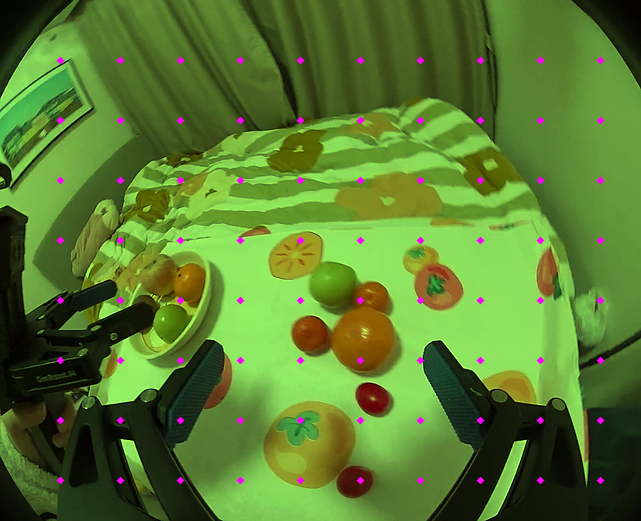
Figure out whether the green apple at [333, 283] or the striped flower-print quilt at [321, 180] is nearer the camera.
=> the green apple
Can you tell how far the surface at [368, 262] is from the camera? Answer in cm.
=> 31.1cm
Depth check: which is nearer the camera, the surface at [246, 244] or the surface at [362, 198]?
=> the surface at [246, 244]
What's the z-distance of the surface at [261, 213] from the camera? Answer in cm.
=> 76.8cm
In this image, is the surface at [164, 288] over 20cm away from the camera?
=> yes
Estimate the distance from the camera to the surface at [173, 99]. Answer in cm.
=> 100.2cm
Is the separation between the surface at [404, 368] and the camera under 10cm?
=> no
